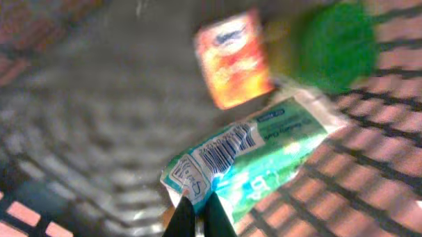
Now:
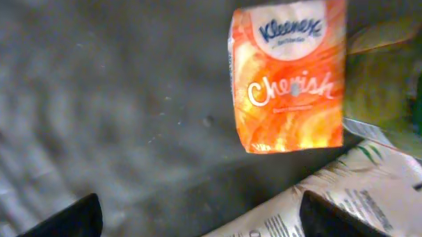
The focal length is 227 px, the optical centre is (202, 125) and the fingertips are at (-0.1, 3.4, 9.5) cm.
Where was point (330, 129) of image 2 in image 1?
[260, 84]
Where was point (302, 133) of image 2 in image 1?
[248, 90]
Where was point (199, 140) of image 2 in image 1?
[193, 111]
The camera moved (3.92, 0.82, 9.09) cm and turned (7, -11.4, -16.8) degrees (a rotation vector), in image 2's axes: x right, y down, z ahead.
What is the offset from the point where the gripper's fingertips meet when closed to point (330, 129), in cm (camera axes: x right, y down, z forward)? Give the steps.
Match in image 1: (260, 84)
Lens distortion: small, but the point shifts too little to triangulate reliably
Estimated depth ≈ 11.2 cm
Right of the camera = (x - centre x) · depth / focal length = (330 - 202) · 11.2 / 227 = 6.3 cm
Down from the camera = (y - centre y) · depth / focal length = (129 - 125) · 11.2 / 227 = 0.2 cm
From the fingertips = (right, down, depth) - fingertips = (6.3, 0.2, 11.2) - (-0.1, 3.4, 9.5) = (6.4, -3.2, 1.7) cm
If I closed now, would that point be between the fingertips? no
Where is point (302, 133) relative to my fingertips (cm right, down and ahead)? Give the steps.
Match in image 1: (248, 90)
Lens distortion: small
Corrected for the turn = (248, 90) rotated by (-7, 11.4, 16.8) degrees = (301, 139)
Parallax in y = 139 - 133 = 6 px, too small to triangulate
Estimated depth ≈ 11.2 cm
Right of the camera = (x - centre x) · depth / focal length = (302 - 202) · 11.2 / 227 = 4.9 cm
Down from the camera = (y - centre y) · depth / focal length = (133 - 125) · 11.2 / 227 = 0.4 cm
From the fingertips = (right, down, depth) - fingertips = (4.9, 0.4, 11.2) - (-0.1, 3.4, 9.5) = (5.0, -3.0, 1.7) cm
If I closed now, would that point be between the fingertips? no
